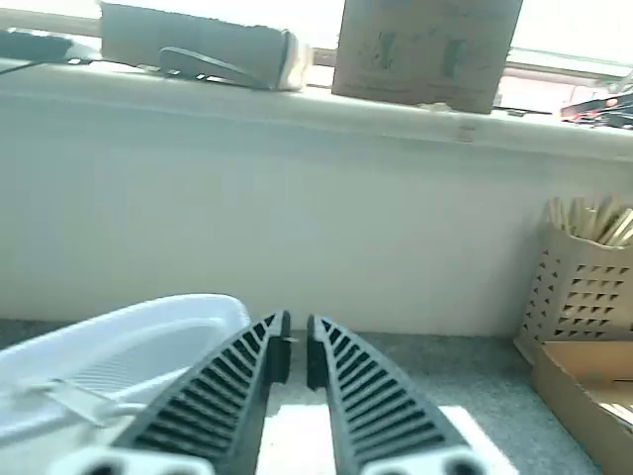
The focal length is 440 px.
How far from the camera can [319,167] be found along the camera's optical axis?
0.477 m

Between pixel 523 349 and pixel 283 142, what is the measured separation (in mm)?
378

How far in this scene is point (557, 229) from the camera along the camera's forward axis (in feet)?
1.628

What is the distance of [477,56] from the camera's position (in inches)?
18.74

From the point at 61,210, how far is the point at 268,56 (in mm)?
272

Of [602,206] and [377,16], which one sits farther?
[602,206]

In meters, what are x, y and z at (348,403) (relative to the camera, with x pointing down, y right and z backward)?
(0.034, 0.004, -0.091)

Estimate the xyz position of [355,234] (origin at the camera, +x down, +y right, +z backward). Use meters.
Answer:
(-0.004, 0.031, -0.507)

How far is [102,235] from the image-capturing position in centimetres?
48.8

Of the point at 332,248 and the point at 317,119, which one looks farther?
the point at 332,248

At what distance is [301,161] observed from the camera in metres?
0.473

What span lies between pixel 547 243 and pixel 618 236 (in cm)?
7.2

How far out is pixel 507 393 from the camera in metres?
0.465

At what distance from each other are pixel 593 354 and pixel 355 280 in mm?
275

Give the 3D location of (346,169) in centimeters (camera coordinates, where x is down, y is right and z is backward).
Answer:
(-7.3, 2.0, -47.9)

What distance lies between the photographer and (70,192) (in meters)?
0.472

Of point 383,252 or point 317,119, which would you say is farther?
point 383,252

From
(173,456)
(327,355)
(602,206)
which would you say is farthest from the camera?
(602,206)

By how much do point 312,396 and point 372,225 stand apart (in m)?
0.194

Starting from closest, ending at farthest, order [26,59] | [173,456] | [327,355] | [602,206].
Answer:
[173,456], [327,355], [26,59], [602,206]

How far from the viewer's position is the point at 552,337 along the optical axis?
50.6 cm

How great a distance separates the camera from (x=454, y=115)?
1.458 feet

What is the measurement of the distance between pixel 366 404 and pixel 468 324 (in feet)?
1.661
